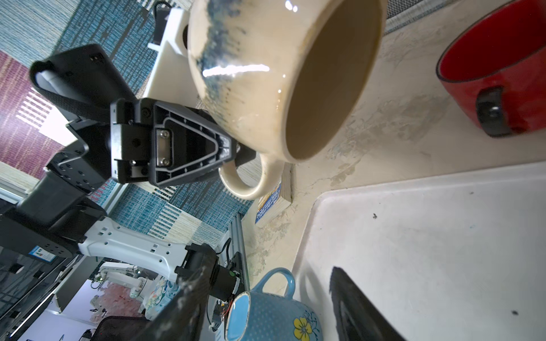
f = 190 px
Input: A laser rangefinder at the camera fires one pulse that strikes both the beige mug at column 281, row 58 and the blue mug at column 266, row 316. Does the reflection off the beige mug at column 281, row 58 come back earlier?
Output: yes
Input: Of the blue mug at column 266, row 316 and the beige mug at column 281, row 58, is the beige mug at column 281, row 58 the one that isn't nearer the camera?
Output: no
